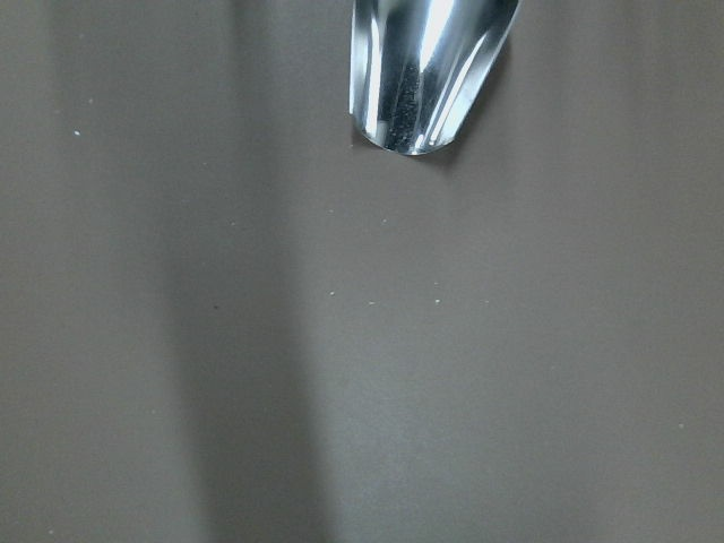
Estimate the camera's range to the spot at pixel (494,282).
35.2 centimeters.

From the spot at pixel (105,109), how far is the spot at pixel (620,390)?
39.5 centimeters.

is the camera less than 20 centimeters away from the spot at pixel (620,390)
Write 1 for yes and 0 for no.
0

Determine whether the spot at pixel (393,359) is positioned at a distance of less than 18 centimeters from the camera. Write 1 for yes and 0 for no.
0

Determine whether the spot at pixel (273,338) is positioned at a distance of less than 20 centimeters from the camera. Write 1 for yes and 0 for no.
0

